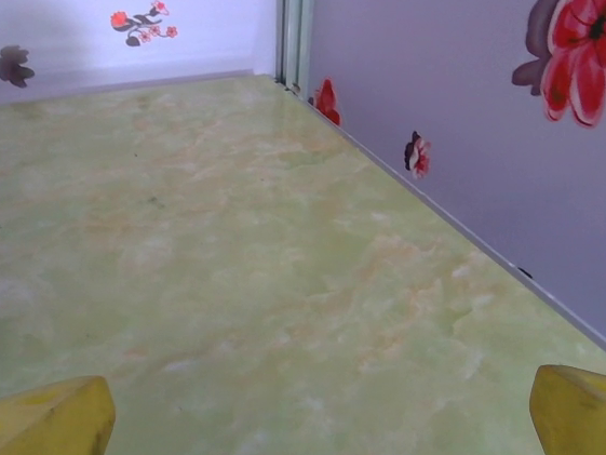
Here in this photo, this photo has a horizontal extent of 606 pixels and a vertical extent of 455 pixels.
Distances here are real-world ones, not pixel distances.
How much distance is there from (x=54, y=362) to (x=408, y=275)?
0.654 feet

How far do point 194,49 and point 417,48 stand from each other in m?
0.28

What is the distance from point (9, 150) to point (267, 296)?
26.7cm

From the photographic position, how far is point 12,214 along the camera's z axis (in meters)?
0.29

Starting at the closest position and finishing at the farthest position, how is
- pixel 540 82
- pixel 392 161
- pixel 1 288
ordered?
pixel 1 288 → pixel 540 82 → pixel 392 161

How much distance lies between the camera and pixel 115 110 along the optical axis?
422 mm

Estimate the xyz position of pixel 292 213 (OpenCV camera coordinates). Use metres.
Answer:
(-0.008, -0.010, 0.308)

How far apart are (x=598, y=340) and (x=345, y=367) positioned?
0.665 feet

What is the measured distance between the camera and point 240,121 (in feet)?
1.38

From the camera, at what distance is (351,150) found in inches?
15.22

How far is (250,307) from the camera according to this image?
9.33 inches

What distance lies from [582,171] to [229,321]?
253mm

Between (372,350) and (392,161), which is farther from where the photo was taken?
(392,161)

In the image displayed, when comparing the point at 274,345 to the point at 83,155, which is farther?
the point at 83,155

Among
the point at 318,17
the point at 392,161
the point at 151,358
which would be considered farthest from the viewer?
the point at 318,17

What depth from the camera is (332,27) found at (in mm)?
496

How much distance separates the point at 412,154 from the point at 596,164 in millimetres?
183

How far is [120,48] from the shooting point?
47.5 centimetres

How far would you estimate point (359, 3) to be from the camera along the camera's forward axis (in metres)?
0.44

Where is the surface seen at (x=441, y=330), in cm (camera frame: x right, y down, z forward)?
(7.7, 5.7, 23.2)

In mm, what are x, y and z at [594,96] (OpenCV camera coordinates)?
(187, -84, 263)

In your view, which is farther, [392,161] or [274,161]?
[392,161]

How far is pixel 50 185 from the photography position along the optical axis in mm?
316
